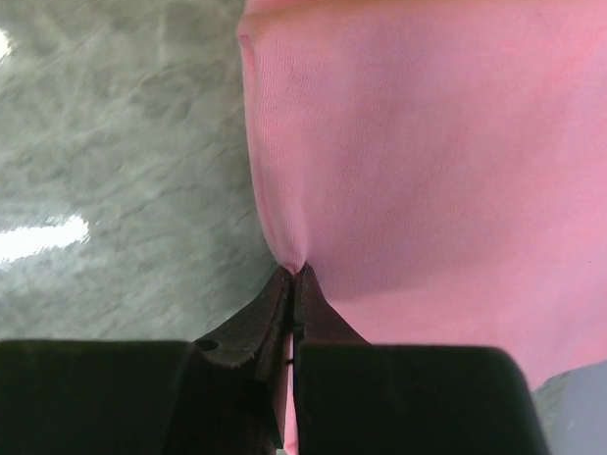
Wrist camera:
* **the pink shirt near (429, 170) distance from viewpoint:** 14.4 centimetres
